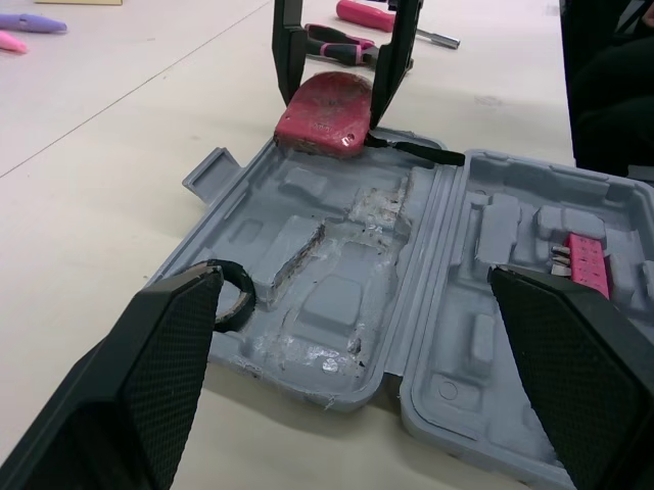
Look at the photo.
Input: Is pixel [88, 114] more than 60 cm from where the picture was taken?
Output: no
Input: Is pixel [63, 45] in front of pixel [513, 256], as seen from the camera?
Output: no
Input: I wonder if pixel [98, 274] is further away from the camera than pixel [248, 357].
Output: yes
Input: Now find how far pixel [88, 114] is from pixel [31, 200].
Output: 11.8 cm
